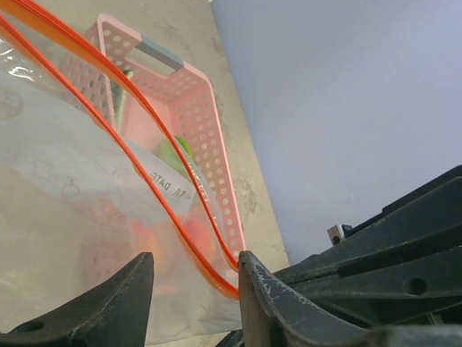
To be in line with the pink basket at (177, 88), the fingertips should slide 2 inches to the left.
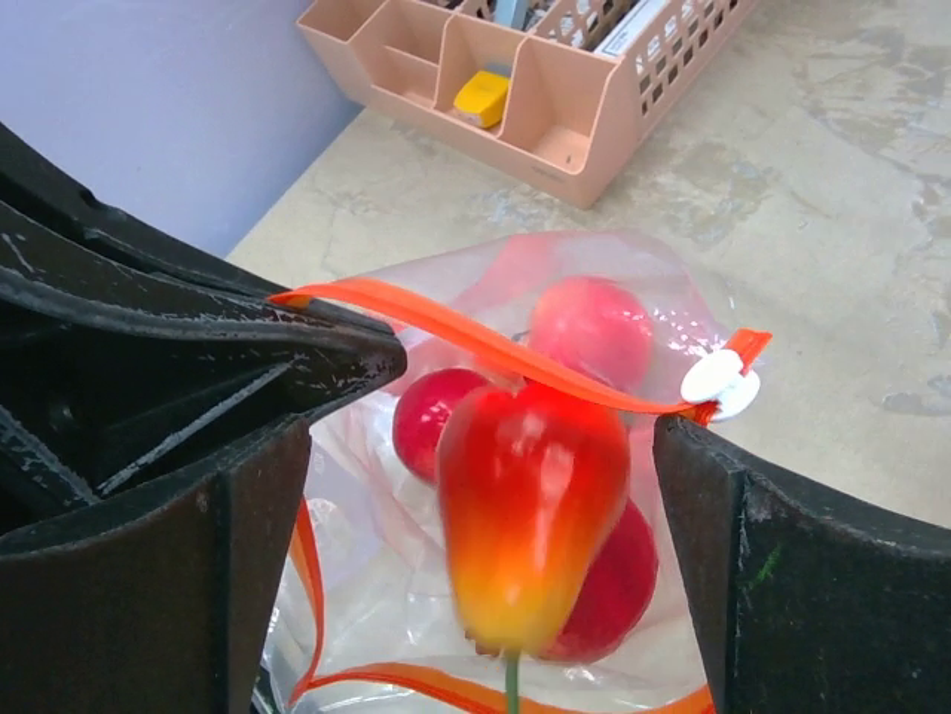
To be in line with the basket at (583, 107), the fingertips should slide 3 inches to the right.
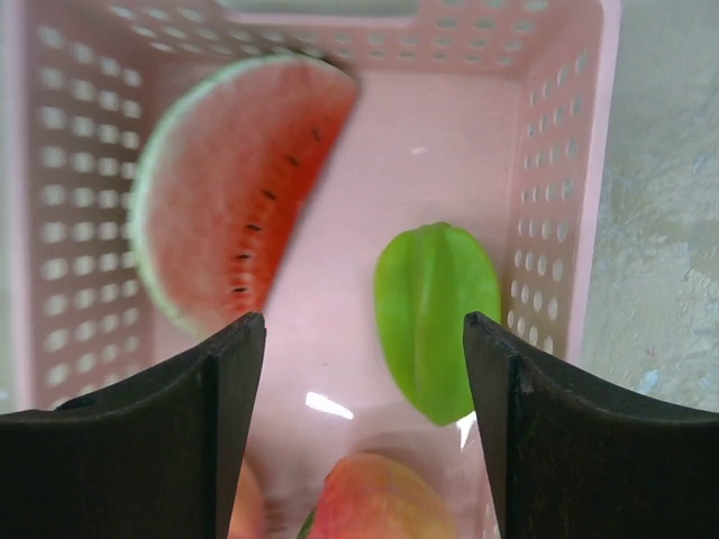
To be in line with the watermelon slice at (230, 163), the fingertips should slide 2 inches to the left.
